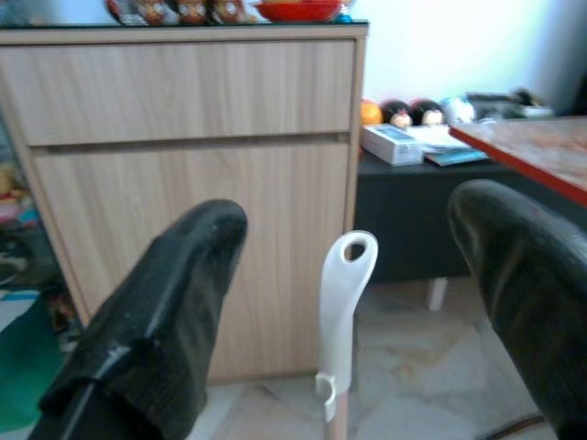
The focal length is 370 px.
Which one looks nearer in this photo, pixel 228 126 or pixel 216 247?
pixel 216 247

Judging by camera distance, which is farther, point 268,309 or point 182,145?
point 268,309

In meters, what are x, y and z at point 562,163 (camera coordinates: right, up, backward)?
(0.395, 0.078, -0.553)

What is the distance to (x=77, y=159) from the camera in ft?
2.114

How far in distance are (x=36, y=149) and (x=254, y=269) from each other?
451 mm

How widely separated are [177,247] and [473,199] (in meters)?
0.070

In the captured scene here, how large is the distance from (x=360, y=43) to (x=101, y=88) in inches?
16.59

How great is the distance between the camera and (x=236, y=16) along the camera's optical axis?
1.966 ft

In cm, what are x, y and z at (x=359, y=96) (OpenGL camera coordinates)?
(11.0, 20.7, -64.7)

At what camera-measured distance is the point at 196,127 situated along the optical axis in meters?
0.640

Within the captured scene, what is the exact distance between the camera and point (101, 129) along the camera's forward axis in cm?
62.3

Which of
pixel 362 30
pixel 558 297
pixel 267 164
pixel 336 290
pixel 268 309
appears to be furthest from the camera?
pixel 268 309

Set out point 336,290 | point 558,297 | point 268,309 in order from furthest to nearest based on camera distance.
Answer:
point 268,309 > point 336,290 > point 558,297

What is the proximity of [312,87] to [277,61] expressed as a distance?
7.1 centimetres

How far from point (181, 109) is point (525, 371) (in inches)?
24.86

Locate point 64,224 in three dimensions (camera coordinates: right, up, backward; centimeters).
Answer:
(-43.5, -1.4, -70.3)

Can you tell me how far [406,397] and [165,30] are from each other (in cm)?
100.6

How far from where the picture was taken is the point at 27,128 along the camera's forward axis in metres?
0.608

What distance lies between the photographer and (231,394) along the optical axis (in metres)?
1.008

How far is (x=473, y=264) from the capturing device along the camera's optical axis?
90mm

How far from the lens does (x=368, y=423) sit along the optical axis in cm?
92.7

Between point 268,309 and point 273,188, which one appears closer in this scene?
point 273,188

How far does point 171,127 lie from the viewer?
2.082 ft
